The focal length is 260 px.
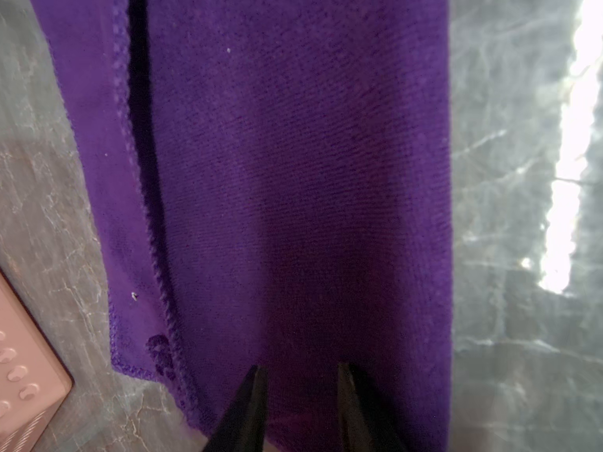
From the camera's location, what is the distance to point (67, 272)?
6.66 inches

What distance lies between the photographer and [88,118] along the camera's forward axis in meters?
0.118

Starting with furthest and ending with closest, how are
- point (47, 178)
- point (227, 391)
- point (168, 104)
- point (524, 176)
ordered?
point (47, 178) > point (227, 391) > point (168, 104) > point (524, 176)

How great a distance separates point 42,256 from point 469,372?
0.248 m

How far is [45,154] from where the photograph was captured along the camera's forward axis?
0.148 m

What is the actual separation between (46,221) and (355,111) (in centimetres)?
19.9

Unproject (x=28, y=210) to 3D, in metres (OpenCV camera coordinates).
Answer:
(-0.177, -0.009, 0.172)

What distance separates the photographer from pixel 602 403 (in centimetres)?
6.6

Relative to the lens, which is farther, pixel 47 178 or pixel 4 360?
pixel 4 360

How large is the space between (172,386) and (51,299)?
128 mm

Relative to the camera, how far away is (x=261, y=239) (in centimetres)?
9.4

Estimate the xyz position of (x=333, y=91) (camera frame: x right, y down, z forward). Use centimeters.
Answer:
(0.9, -3.4, 7.1)

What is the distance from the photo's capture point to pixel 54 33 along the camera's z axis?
0.113 m

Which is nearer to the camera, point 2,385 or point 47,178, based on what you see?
point 47,178

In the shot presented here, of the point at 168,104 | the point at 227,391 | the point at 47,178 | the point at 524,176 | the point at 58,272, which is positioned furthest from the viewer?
the point at 58,272

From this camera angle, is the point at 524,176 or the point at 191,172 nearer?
the point at 524,176

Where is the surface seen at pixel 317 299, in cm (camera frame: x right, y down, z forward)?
(0.5, 2.4, 9.0)

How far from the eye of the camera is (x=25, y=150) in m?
0.156

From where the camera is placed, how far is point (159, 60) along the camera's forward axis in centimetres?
9.3

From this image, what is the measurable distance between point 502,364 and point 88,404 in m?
0.277

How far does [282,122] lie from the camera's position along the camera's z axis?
0.079 metres

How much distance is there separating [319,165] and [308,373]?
72 millimetres

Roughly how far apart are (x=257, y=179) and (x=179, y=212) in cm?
4.3
